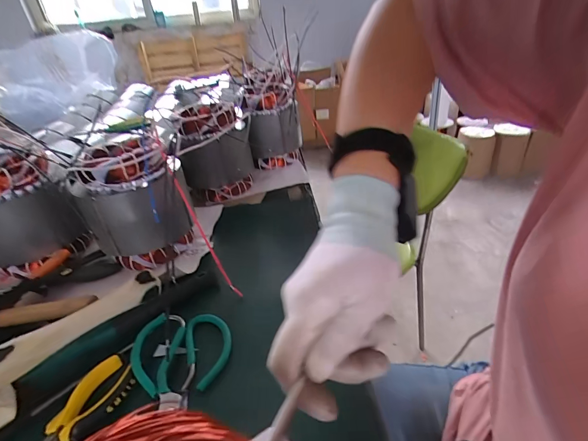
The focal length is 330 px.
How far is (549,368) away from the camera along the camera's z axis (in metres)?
0.20

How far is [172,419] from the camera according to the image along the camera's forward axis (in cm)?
14.0

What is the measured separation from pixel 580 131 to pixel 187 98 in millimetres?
1117

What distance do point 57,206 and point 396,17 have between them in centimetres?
56.8

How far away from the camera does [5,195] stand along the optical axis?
0.50 m

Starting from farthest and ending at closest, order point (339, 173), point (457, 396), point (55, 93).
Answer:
1. point (55, 93)
2. point (457, 396)
3. point (339, 173)

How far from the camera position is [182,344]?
40.1 centimetres

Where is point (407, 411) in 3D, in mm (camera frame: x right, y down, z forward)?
(174, 293, 509)

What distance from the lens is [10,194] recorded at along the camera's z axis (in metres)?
0.50

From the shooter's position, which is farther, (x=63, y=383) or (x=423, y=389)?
(x=423, y=389)

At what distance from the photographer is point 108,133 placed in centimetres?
78.5

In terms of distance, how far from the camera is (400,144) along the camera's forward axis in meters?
0.27

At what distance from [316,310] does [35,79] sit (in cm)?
132.0

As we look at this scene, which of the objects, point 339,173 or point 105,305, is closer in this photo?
point 339,173

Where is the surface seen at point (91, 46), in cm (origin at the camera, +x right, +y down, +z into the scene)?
(-66.6, -57.2, 108.9)

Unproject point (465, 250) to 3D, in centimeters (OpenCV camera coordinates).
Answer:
(84.2, 14.9, 162.4)

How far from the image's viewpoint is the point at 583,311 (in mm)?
185

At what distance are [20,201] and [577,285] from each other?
2.237ft

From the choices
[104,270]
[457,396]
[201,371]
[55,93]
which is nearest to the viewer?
[201,371]

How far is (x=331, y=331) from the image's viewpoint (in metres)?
0.20

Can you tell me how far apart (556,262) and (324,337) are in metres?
0.15

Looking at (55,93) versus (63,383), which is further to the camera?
(55,93)

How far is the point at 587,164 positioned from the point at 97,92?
4.932 ft
